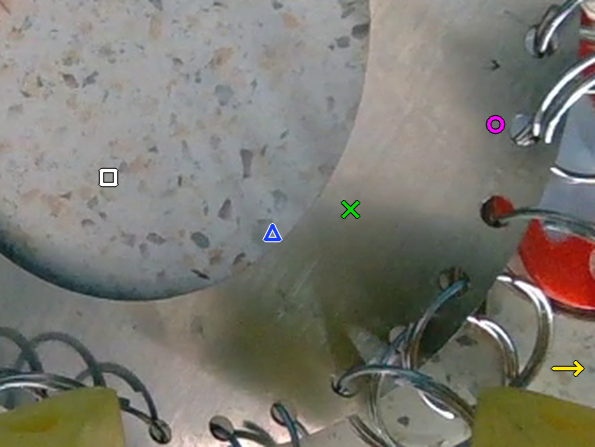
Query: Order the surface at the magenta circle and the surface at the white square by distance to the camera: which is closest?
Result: surface at the magenta circle
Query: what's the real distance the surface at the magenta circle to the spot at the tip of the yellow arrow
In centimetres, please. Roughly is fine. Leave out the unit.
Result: 4
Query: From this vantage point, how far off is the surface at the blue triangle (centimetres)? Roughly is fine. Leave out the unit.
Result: 11
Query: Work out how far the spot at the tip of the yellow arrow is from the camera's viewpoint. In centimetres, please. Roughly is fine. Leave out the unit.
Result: 11
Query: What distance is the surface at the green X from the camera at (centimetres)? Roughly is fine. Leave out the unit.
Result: 10
